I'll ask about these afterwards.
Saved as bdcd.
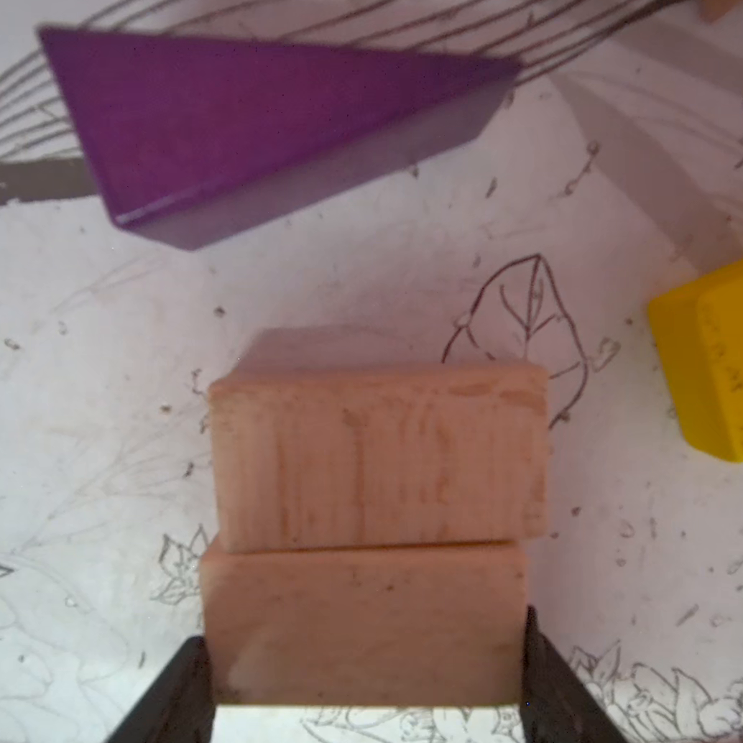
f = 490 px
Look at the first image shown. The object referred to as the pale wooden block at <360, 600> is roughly 0.06 metres long.
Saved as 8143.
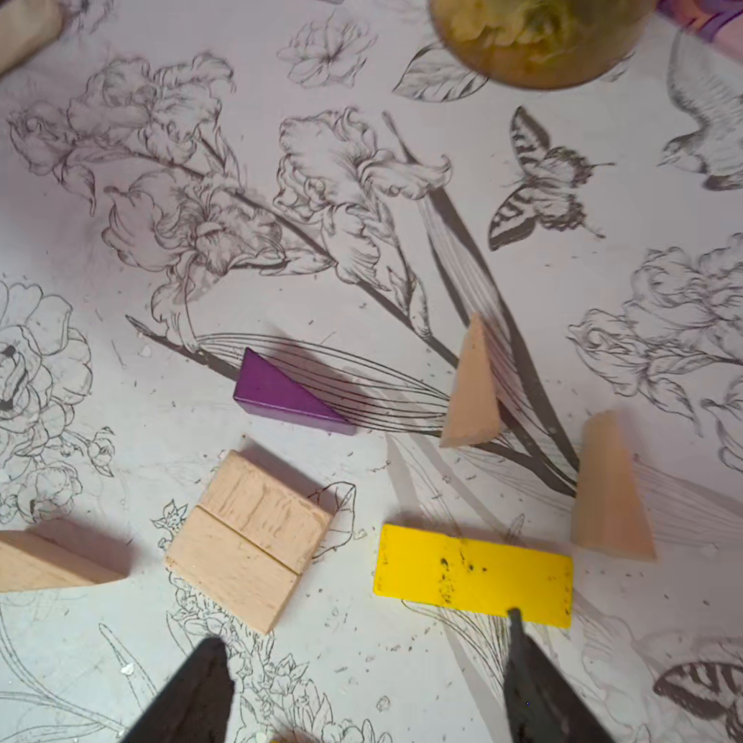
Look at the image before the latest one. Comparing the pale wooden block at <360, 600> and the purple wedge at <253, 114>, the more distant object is the pale wooden block.
